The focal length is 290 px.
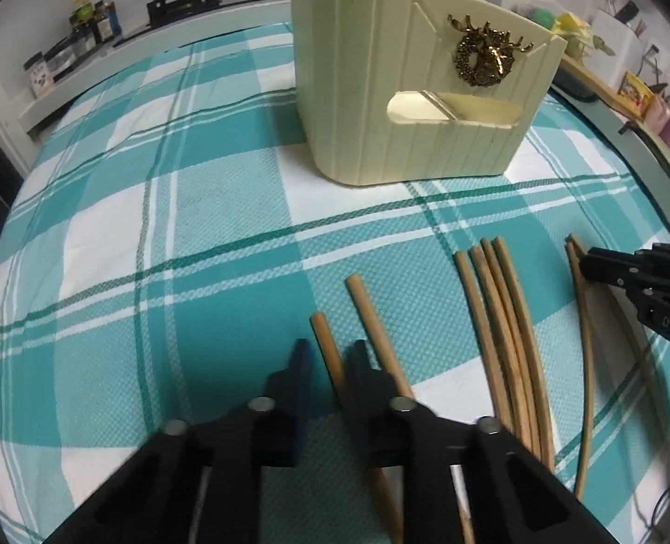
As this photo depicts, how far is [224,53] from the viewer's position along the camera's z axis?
0.307m

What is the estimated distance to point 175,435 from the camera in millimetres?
61

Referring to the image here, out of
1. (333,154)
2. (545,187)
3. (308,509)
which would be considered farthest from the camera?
(545,187)

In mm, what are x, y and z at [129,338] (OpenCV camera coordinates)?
(-108, 35, 120)

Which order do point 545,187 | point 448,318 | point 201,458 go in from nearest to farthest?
1. point 201,458
2. point 448,318
3. point 545,187

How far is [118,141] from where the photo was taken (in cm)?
20.6

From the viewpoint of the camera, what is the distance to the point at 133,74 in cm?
30.8

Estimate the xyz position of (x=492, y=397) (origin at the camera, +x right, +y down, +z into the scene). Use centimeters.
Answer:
(7.5, 5.9, 11.2)

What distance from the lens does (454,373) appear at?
118mm

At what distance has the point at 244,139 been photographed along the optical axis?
0.636 feet

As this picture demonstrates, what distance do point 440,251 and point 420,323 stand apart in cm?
4.4

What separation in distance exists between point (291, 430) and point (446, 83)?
6.29 inches

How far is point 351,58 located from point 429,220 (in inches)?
3.92

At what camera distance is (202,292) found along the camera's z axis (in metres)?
0.134

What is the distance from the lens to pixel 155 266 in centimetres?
14.1

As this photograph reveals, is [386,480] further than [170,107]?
No

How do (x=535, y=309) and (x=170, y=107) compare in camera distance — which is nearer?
(x=535, y=309)

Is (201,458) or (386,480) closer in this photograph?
(201,458)

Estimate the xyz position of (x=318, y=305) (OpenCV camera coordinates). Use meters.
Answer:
(-0.008, 0.016, 0.133)

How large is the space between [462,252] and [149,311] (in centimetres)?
17.2

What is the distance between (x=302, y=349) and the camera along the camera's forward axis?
11.3 centimetres

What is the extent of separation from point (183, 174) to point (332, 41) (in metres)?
0.137

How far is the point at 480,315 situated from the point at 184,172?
208mm
